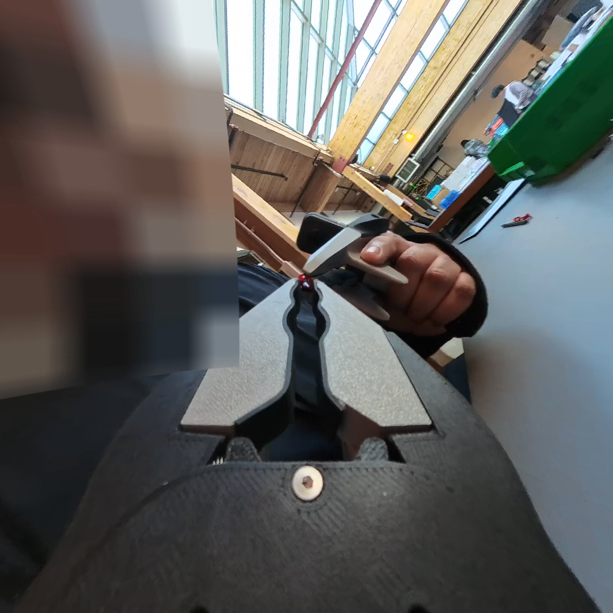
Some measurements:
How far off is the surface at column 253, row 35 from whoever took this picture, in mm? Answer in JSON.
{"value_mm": 3650}

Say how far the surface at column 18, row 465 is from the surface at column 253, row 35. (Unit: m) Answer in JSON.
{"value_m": 5.295}

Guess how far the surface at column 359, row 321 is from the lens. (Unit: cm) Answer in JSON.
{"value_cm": 10.1}

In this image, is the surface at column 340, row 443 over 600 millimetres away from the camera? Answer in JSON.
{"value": false}

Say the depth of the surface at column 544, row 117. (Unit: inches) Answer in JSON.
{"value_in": 14.7}

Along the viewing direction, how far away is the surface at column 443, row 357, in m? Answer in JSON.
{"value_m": 0.361}

